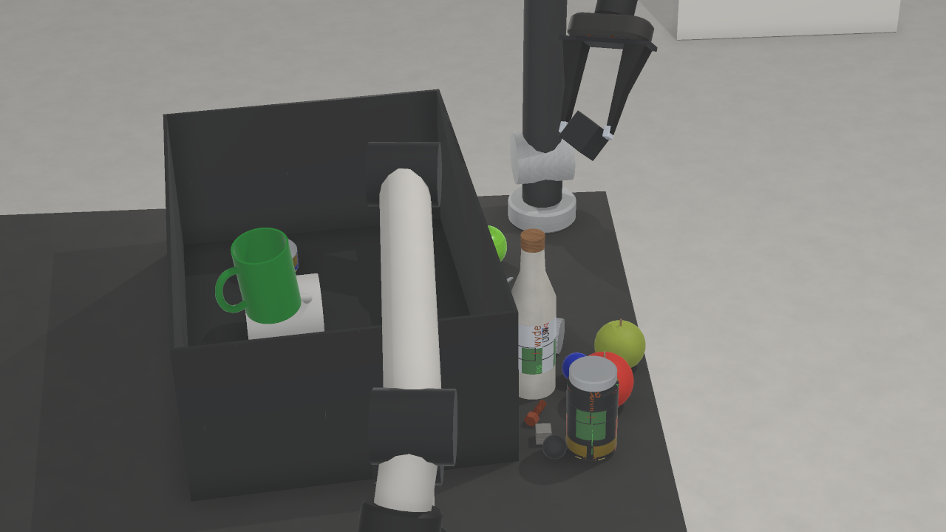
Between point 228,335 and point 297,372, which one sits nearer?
point 297,372

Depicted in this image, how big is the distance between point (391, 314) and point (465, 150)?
2.63 metres

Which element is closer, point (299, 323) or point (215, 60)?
point (299, 323)

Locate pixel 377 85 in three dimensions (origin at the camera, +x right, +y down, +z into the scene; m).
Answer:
(-0.259, -0.489, 4.446)

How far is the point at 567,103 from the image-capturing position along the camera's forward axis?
211.4 centimetres

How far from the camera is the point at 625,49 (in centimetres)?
208.5

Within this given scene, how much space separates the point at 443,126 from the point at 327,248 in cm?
26.2

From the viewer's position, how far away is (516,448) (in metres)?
2.01

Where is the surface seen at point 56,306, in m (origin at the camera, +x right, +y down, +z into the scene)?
(-0.592, 0.057, 2.333)

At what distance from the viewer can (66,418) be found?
2.11m

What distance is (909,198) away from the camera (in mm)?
3879

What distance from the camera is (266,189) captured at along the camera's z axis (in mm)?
2438

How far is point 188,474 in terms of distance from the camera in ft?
6.38

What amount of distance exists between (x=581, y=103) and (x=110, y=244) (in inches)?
81.62

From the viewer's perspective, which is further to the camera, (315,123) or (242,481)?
(315,123)

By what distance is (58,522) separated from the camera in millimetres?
1939

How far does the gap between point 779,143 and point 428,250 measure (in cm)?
268.3
